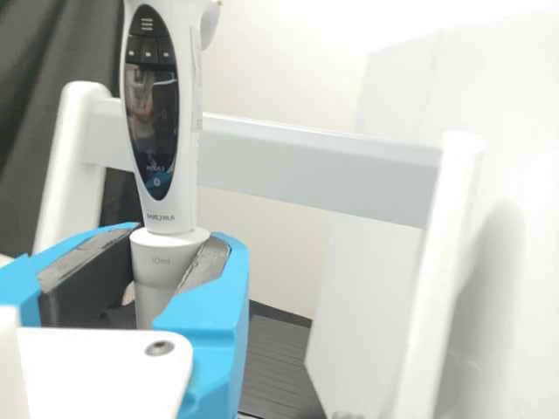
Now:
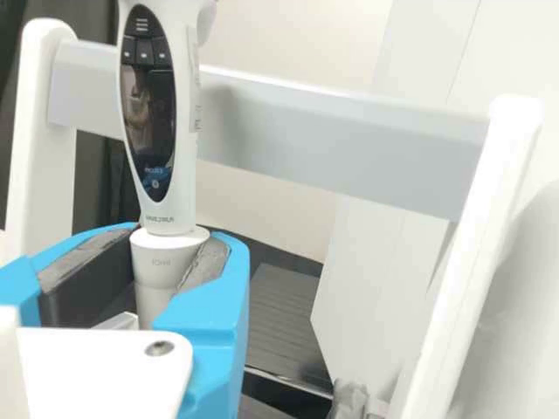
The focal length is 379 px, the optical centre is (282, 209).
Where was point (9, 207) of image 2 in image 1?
[39, 236]
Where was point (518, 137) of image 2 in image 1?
[464, 158]
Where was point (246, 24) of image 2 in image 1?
[237, 98]
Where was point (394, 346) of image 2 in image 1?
[386, 368]
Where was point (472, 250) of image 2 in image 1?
[439, 249]
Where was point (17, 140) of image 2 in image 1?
[52, 178]
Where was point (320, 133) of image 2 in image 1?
[312, 162]
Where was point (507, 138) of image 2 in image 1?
[457, 160]
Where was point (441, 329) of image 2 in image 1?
[420, 320]
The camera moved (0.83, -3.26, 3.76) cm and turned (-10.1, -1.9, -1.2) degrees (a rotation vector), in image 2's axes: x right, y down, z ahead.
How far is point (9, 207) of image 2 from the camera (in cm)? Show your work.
Match in image 1: (39, 236)
Lens distortion: small
Without the rotation = (39, 236) rotated by (10.1, 1.9, 1.2) degrees = (56, 164)
Parallax in x = 56 - 9 = 47 px
Pixels from centre = 56 - 282 = -226 px
Depth = (focal length × move right - pixels from centre × move ahead) / parallax = (379 × 0.83 - (-226) × 3.76) / 47 = (314.57 - (-849.76)) / 47 = 1164.33 / 47 = 24.8 cm
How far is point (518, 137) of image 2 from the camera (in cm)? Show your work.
Match in image 1: (464, 158)
Lens distortion: small
Without the rotation = (464, 158) rotated by (10.1, 1.9, 1.2) degrees = (489, 90)
Parallax in y = 90 - 137 = -47 px
Pixels from centre = 90 - 209 = -119 px
Depth = (focal length × move down - pixels from centre × move ahead) / parallax = (379 × (-3.26) - (-119) × 3.76) / (-47) = (-1235.54 - (-447.44)) / (-47) = -788.1 / (-47) = 16.8 cm
